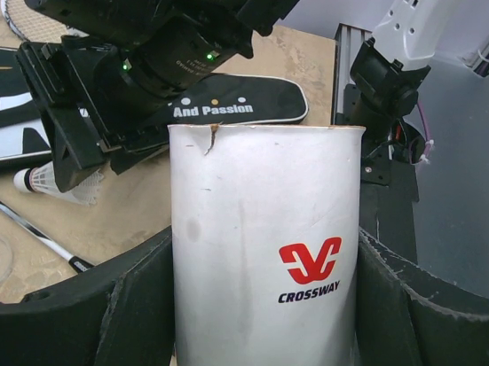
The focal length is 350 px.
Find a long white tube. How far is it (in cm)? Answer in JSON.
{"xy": [264, 172], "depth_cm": 8.6}
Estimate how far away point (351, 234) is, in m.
0.105
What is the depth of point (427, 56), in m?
0.393
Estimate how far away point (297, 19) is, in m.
0.717
